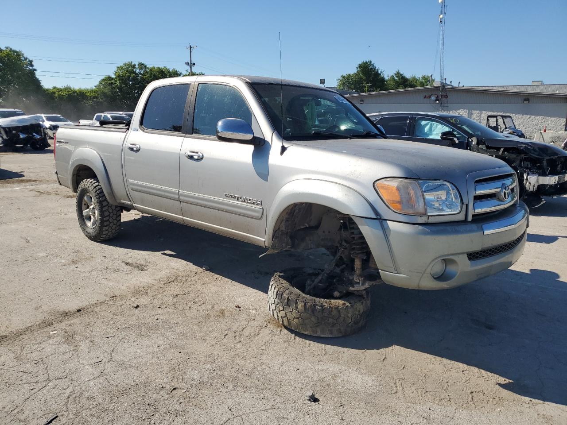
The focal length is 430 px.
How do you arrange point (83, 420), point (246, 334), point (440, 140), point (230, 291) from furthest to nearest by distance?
point (440, 140)
point (230, 291)
point (246, 334)
point (83, 420)

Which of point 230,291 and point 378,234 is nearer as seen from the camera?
point 378,234

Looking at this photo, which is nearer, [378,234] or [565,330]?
[378,234]

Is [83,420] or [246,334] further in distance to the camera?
[246,334]

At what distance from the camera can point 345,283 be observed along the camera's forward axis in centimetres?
334

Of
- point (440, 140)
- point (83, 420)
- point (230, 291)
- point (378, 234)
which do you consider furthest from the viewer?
point (440, 140)

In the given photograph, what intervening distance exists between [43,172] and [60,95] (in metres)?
44.5

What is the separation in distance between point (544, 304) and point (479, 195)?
1642 mm

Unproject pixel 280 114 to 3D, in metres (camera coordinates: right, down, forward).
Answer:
(-0.03, -0.84, 3.72)

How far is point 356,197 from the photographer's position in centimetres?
285

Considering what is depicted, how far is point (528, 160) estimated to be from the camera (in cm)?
784

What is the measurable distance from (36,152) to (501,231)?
65.8ft

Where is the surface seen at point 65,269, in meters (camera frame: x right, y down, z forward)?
(-2.31, 0.60, 4.56)

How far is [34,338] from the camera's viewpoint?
124 inches

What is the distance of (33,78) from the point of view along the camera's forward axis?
52531mm

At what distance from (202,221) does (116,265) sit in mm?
1329

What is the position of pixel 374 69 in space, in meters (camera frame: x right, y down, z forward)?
(15.05, -23.70, 71.25)

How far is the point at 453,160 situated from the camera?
3105 mm

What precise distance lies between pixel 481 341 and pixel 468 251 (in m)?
0.89

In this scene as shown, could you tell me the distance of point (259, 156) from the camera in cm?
352

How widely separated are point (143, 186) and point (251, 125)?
157 cm

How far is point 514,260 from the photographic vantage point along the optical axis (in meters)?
3.21

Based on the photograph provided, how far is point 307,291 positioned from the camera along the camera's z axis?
3.51 m
